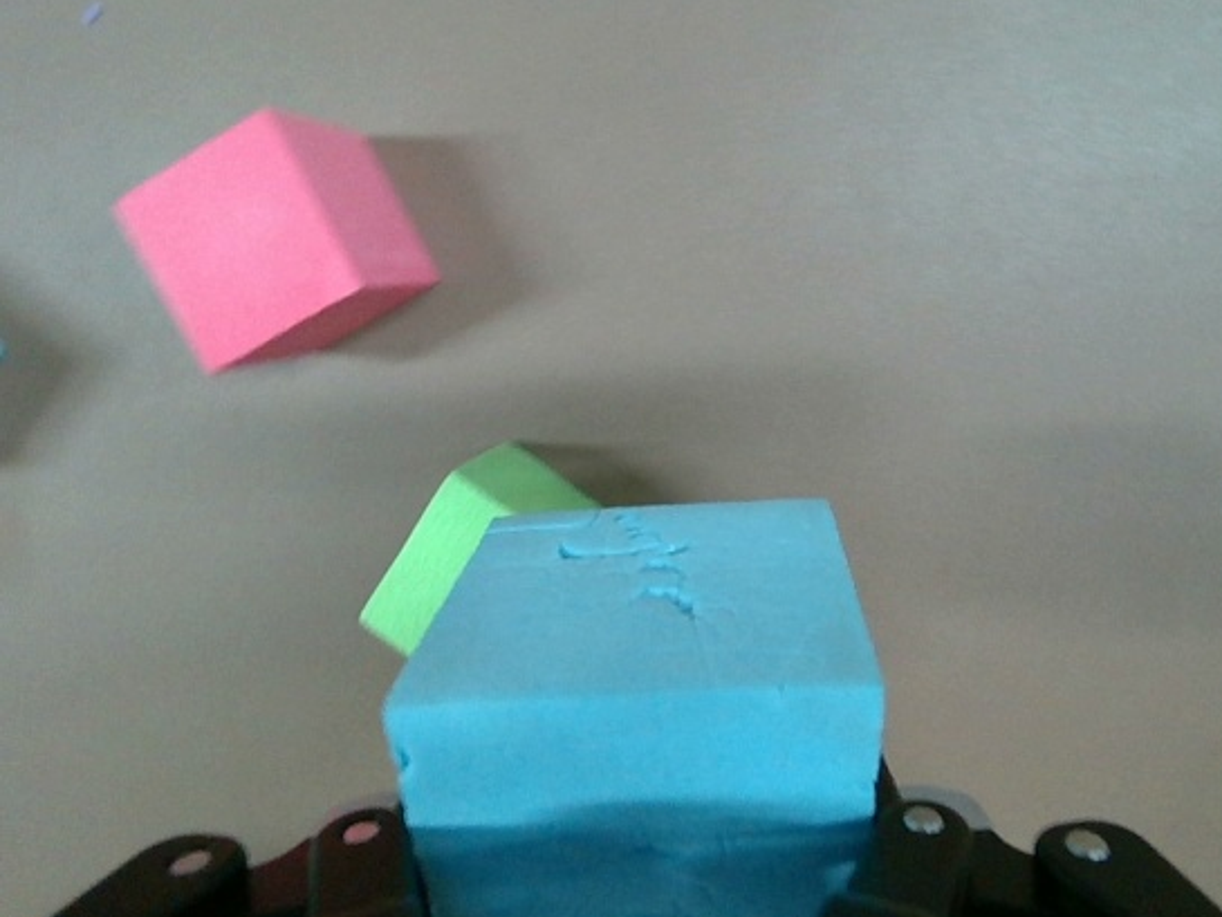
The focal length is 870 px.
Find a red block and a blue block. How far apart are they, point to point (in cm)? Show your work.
Red block: at (276, 243), depth ≈ 26.1 cm
Blue block: at (635, 705), depth ≈ 10.5 cm
Gap in the image plane ≈ 15.2 cm
Depth gap = 26.1 − 10.5 = 15.6 cm
Straight-line distance = √(gap in the image plane² + depth gap²) = √(15.2² + 15.6²) = 21.8 cm
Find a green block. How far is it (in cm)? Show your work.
Position in the image: (505, 480)
Edges: (361, 618), (550, 470)
Size in the image = √((550 − 361)² + (618 − 470)²) = 240 px
Physical size ≈ 7.9 cm
Depth = focal length × physical size ÷ size in the image = 870 × 7.9 ÷ 240 = 28.6 cm
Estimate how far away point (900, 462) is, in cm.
31.0
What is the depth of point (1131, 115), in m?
0.283
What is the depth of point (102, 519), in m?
0.349
